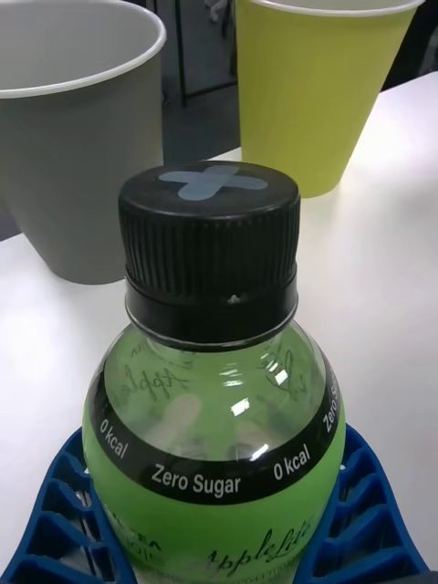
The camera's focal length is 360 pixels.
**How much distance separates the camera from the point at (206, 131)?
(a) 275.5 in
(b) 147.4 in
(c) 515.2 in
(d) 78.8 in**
d

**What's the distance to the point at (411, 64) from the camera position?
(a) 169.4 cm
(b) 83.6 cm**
a

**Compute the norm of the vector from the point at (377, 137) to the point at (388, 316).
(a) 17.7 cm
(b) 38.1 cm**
b

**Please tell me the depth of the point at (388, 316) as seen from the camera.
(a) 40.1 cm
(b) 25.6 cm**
a

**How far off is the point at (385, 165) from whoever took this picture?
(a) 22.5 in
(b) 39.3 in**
a

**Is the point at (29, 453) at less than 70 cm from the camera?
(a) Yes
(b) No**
a

